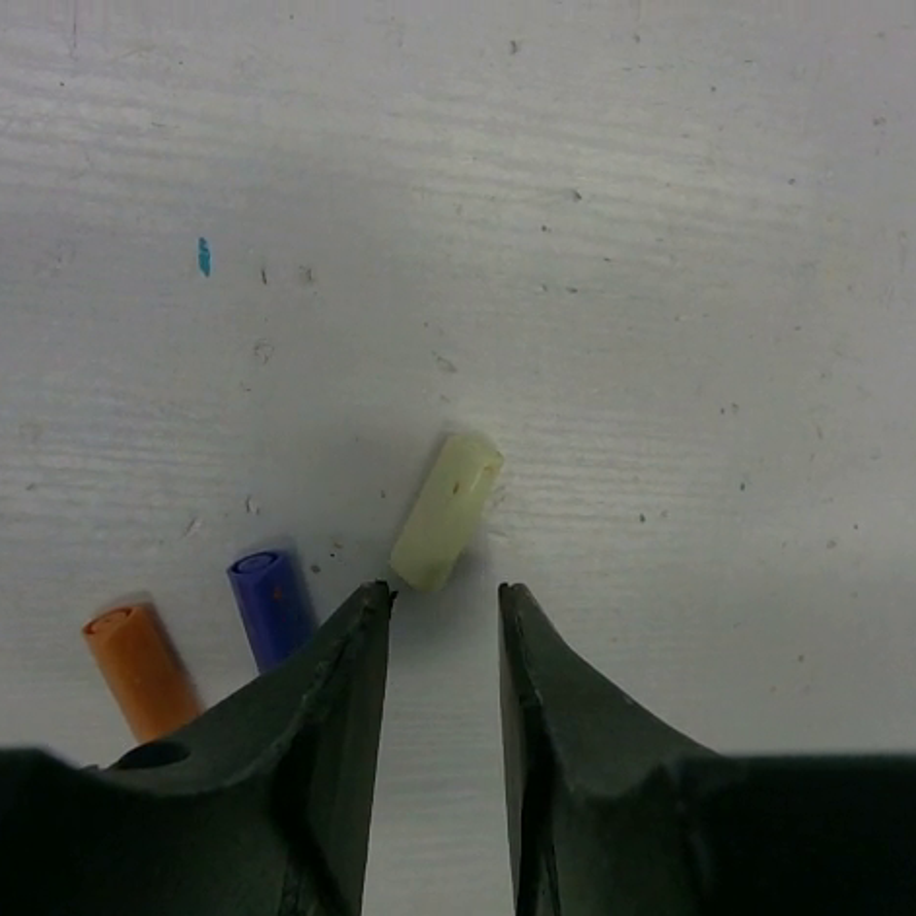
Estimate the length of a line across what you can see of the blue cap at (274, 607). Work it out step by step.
Actual span ≈ 1.4 cm
Endpoints: (241, 618), (308, 597)
Span in pixels = √((308 - 241)² + (618 - 597)²) = 70 px
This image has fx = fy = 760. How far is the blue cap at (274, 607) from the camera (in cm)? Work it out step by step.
Distance from the camera = focal length · actual span / span in pixels = 760 · 1.4 / 70 = 15.2 cm
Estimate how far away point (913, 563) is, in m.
0.18
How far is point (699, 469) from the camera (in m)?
0.17
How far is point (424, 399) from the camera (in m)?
0.15
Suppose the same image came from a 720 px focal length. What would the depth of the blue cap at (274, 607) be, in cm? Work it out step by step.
Distance from the camera = focal length · actual span / span in pixels = 720 · 1.4 / 70 = 14.4 cm
